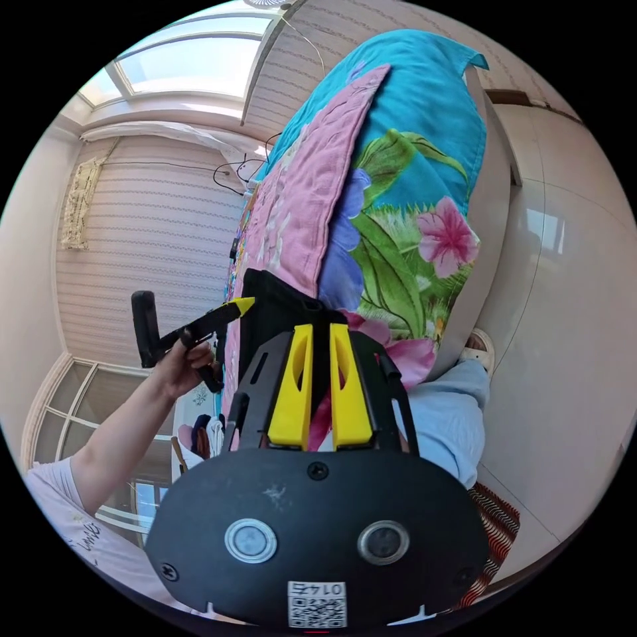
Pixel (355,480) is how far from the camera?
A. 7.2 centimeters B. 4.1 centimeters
B
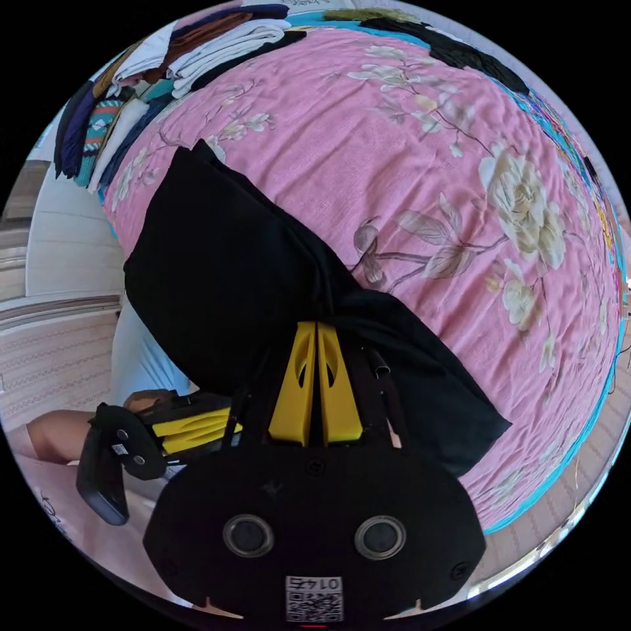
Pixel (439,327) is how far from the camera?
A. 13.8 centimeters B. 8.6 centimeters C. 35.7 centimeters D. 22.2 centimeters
A
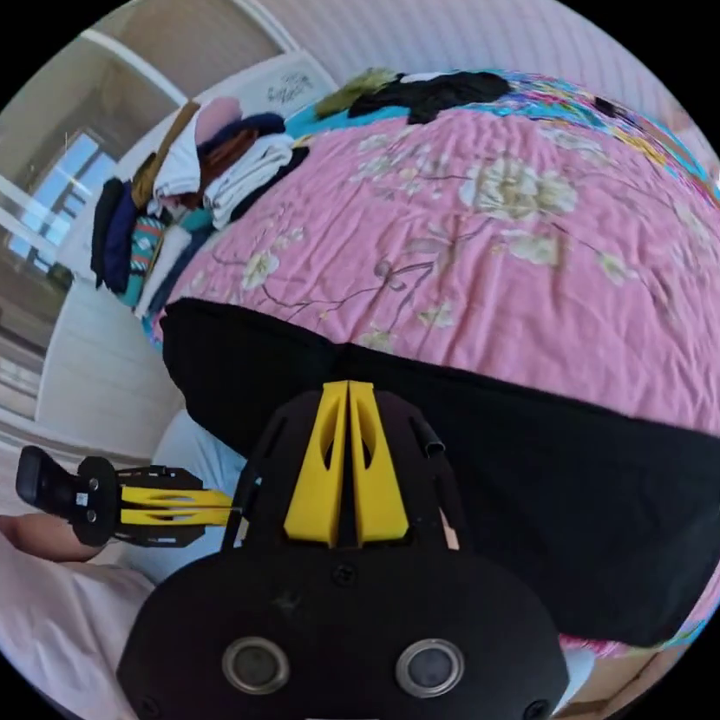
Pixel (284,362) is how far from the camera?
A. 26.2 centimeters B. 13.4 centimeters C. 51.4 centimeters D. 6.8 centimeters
A
